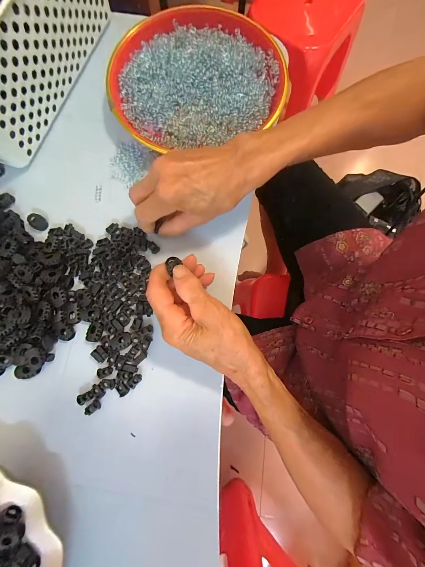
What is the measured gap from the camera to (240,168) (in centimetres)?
22.9

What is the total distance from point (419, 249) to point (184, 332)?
8.76 inches

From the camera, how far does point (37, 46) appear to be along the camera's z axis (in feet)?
0.877

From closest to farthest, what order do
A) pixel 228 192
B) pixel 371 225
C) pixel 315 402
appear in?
pixel 228 192 < pixel 315 402 < pixel 371 225

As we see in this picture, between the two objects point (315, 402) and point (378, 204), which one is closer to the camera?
point (315, 402)

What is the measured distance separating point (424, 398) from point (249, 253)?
2.867ft

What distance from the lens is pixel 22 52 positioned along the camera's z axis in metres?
0.254

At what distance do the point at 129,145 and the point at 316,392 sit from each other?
1.278ft

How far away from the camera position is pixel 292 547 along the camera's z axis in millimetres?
868

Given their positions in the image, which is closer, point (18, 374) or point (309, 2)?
point (18, 374)

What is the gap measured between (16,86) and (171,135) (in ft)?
0.538

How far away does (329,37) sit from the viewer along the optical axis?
2.538ft

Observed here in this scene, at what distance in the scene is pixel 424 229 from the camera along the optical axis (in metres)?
0.226

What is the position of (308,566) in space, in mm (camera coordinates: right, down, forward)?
(324, 958, 849)

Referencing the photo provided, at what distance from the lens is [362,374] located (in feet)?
0.754

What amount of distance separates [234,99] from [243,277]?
2.098 ft

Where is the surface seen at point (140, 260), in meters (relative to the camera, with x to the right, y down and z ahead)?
(-0.083, -0.026, 0.288)

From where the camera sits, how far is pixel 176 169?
0.225 m

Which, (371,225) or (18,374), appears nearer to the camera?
(18,374)

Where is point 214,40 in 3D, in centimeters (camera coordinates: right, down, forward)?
(0.3, -31.5, 32.4)

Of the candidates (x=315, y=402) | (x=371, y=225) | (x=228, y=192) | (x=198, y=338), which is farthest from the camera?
(x=371, y=225)

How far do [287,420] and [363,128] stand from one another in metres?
0.284

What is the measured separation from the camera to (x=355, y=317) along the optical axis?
0.957 ft
